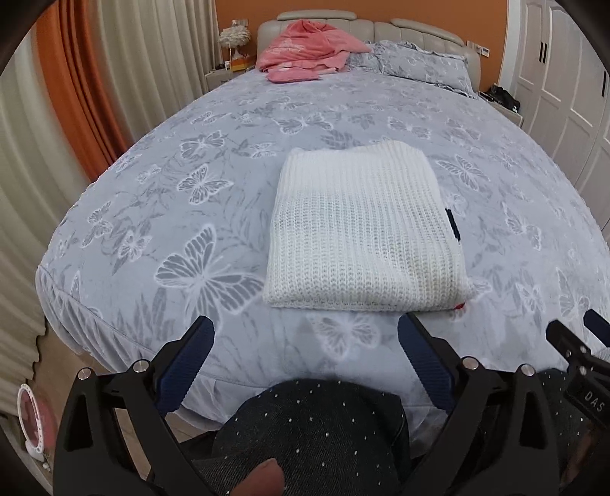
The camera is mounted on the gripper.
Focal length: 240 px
Prompt: What is the depth value of point (164, 124) (cm)? Number only.
Response: 65.5

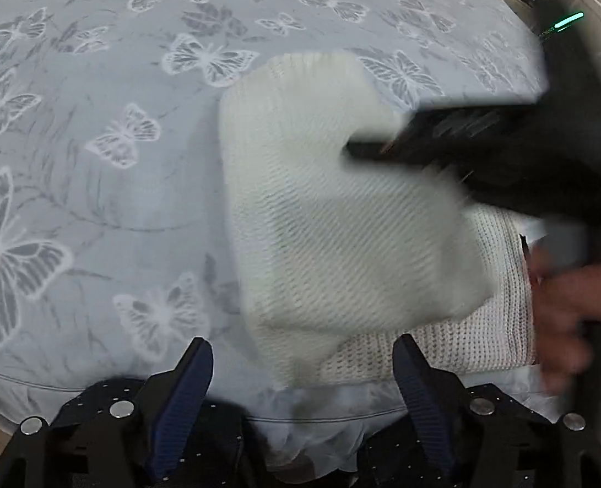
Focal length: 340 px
Prompt: What is the depth value of point (242, 402) (cm)? Number only.
Response: 23.0

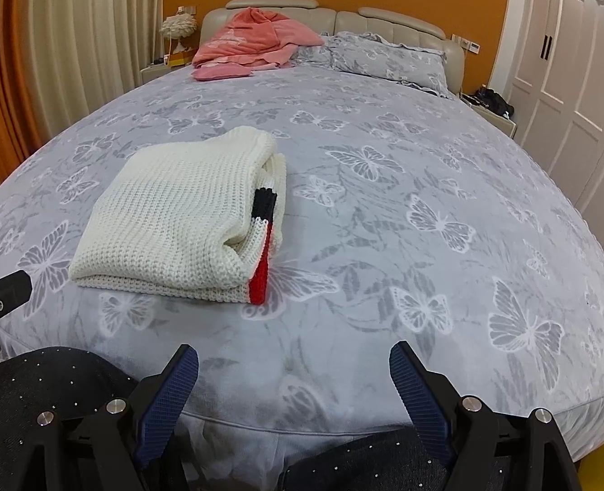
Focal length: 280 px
Prompt: What is the depth value of point (218, 436) (cm)? Number only.
Response: 17.9

